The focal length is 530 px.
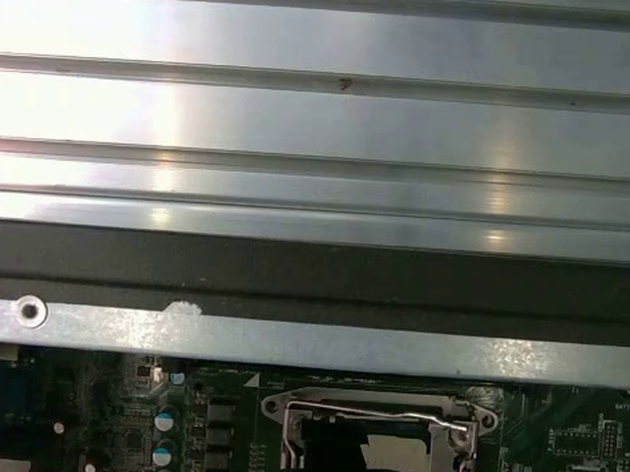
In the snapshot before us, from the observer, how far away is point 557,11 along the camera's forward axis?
25.7 centimetres

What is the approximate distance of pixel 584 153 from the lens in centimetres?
25.6

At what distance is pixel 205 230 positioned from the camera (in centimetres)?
25.3

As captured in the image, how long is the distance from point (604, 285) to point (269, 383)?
173 millimetres

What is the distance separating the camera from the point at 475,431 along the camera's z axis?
0.747 feet

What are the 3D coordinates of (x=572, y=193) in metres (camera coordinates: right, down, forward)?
(0.125, -0.021, 0.257)

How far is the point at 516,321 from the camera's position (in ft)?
0.261

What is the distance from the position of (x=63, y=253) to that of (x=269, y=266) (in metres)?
0.031

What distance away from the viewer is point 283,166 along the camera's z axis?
0.840 ft

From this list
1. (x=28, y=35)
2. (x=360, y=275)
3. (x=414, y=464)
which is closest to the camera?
(x=360, y=275)

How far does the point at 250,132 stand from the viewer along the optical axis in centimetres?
25.4

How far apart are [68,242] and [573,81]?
25.3cm

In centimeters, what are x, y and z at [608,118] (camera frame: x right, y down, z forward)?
(14.2, -5.6, 25.6)

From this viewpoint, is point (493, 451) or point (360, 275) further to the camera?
point (493, 451)

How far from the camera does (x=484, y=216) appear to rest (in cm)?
25.6

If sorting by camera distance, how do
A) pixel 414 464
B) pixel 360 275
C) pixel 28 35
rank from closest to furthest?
pixel 360 275 < pixel 414 464 < pixel 28 35

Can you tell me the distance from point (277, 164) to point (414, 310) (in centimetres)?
18.6

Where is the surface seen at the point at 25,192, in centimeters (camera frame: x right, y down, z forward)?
(-14.0, -2.1, 25.0)

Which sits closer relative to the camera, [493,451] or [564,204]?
[493,451]

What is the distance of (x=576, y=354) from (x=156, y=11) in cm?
24.2

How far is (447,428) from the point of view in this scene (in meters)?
0.225

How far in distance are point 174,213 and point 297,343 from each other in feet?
0.618
